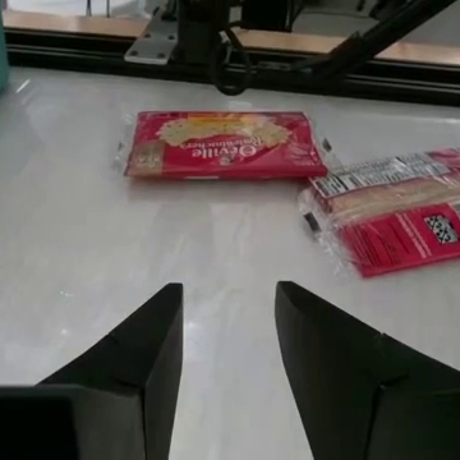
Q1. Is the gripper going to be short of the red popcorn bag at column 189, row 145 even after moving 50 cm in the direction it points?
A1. No

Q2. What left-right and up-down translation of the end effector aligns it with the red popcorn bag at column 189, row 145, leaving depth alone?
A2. That's 1.2 cm left and 0.7 cm up.

